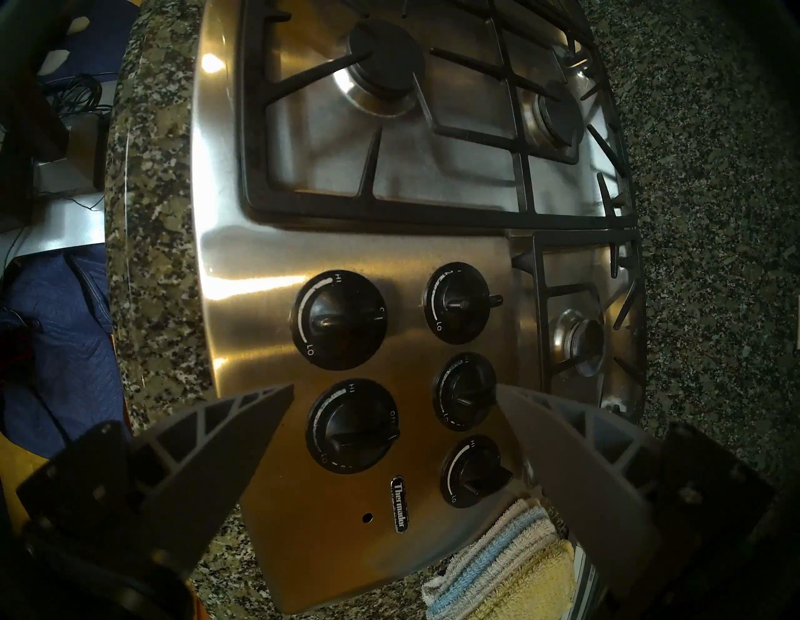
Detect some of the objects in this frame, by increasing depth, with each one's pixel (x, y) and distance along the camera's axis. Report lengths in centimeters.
- stainless steel gas cooktop: [404, 212]; 20.8 cm
- striped towel: [521, 567]; 21.7 cm
- blue cloth: [485, 557]; 24.3 cm

